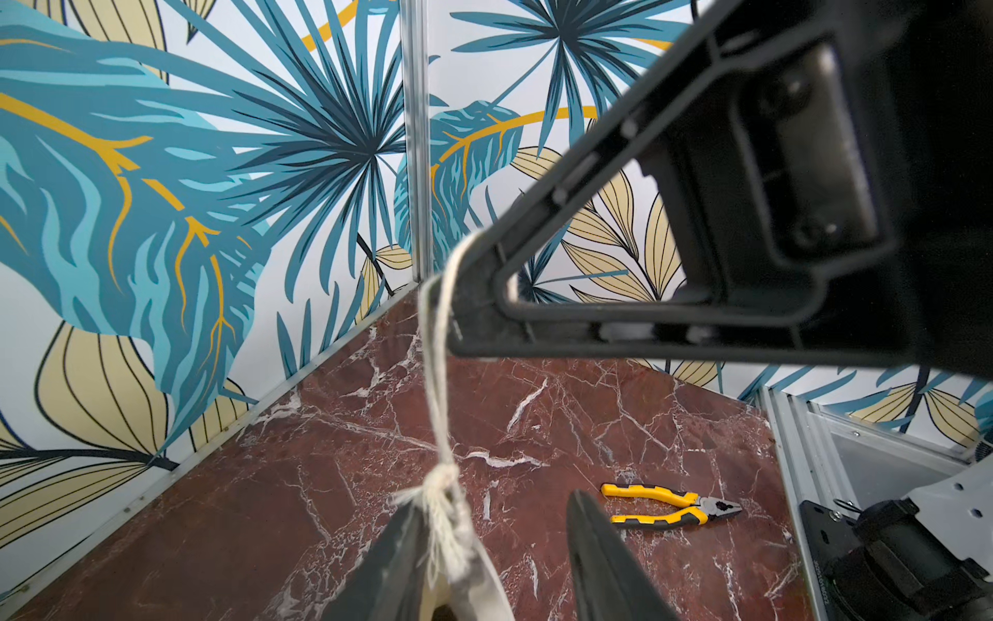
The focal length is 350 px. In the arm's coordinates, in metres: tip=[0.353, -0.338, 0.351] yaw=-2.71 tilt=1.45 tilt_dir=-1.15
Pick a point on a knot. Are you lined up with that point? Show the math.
Knot: pixel (443, 482)
Spot straight below the gripper: (496, 505)
Error right in the image: about -0.015 m
Error up in the image: about 0.006 m
Image right, in the arm's axes = (cos(yaw), sin(yaw)) = (cos(-2.71), sin(-2.71)) = (-0.908, -0.418)
Image up, in the arm's axes = (-sin(yaw), cos(yaw)) = (0.418, -0.908)
Move = error right * image right + error up * image up = -0.015 * (-0.908, -0.418) + 0.006 * (0.418, -0.908) = (0.016, 0.001) m
Target = tip + move = (0.353, -0.338) + (0.016, 0.001) = (0.369, -0.337) m
Distance to move = sqrt(0.016^2 + 0.001^2) = 0.016 m
Lined up (within 0.02 m)? 0.016 < 0.02, so yes
